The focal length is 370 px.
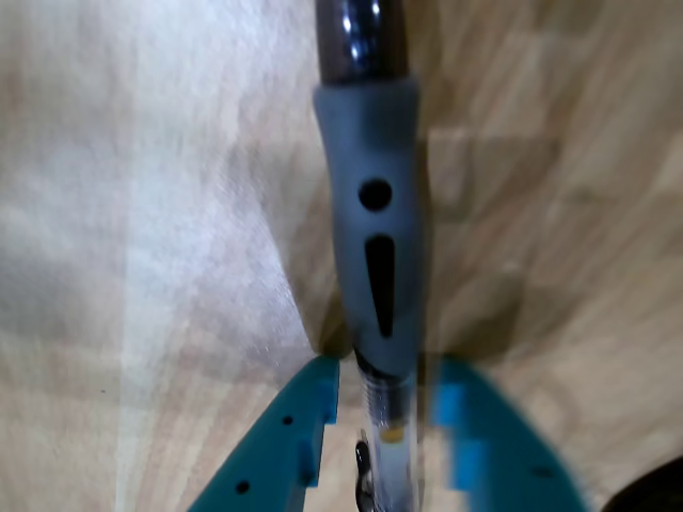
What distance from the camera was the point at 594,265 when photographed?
10.7 centimetres

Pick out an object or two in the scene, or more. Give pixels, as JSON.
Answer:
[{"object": "grey-sleeved pen", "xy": [374, 256]}]
